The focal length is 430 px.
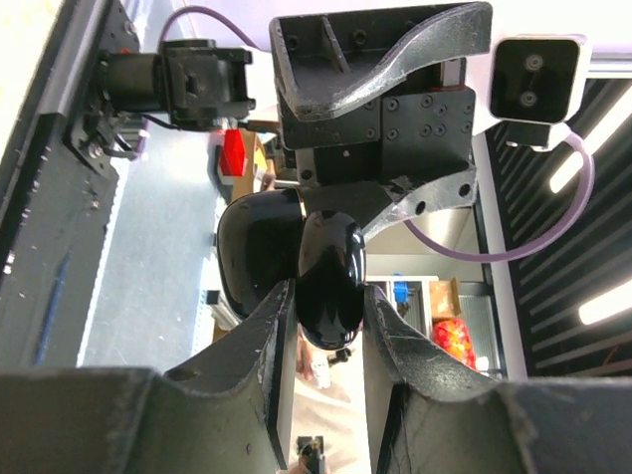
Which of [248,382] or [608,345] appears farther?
[608,345]

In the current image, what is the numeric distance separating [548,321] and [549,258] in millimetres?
545

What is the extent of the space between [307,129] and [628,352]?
3.36 m

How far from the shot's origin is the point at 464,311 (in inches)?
162.70

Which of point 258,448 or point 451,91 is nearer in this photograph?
point 258,448

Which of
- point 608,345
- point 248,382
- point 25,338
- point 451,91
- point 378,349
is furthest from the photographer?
point 608,345

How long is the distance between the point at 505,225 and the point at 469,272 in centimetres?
58.2

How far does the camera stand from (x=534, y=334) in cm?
381.5

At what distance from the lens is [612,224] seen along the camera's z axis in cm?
282.3

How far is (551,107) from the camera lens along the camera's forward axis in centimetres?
22.1

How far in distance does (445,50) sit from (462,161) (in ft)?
0.22

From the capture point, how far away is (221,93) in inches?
16.89

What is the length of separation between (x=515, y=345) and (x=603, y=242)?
1450mm

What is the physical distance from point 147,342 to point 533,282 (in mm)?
3941

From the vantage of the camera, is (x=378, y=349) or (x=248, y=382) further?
(x=378, y=349)

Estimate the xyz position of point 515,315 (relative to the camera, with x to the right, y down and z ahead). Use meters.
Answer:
(1.904, 0.747, 4.044)

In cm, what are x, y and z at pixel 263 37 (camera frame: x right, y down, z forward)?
(-9.3, -35.3, 76.1)

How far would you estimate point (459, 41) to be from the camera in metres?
0.19

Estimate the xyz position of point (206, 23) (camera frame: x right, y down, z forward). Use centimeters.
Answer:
(-19.3, -37.8, 76.3)

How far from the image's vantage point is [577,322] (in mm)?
3262

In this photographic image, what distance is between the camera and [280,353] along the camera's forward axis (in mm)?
102

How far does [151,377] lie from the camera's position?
37 millimetres

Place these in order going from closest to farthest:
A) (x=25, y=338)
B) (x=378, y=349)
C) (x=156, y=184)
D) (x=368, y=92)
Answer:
1. (x=378, y=349)
2. (x=368, y=92)
3. (x=25, y=338)
4. (x=156, y=184)
